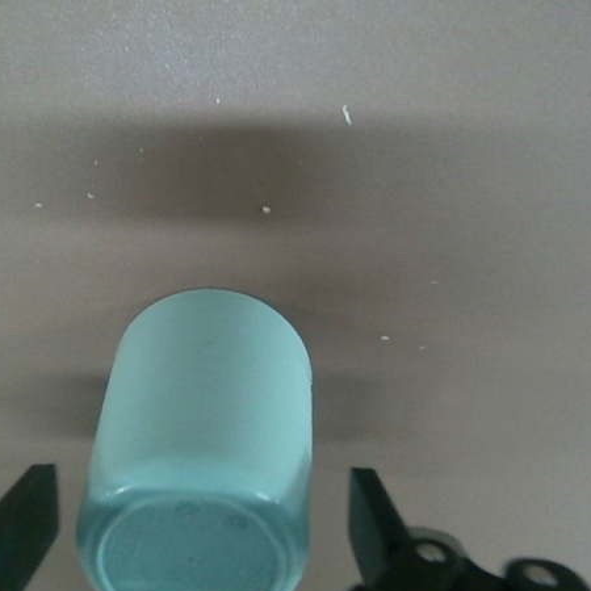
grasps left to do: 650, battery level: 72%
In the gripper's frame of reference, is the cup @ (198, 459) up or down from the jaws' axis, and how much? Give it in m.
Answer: Up by 0.029m
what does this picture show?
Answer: it shows a teal cup on a greyish brown surface between the black fingers of a gripper.
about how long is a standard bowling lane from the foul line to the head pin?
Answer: about 60 feet (18.3 m)
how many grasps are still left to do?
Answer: there are 650 grasps left to do.
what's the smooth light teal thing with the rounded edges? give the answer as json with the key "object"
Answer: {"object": "cup"}
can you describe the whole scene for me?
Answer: a light teal cup sits between two dark gripper fingers, with its closed bottom end facing the camera. the surface under it is plain greyish brown, with soft shadows and a few tiny white specks scattered around.
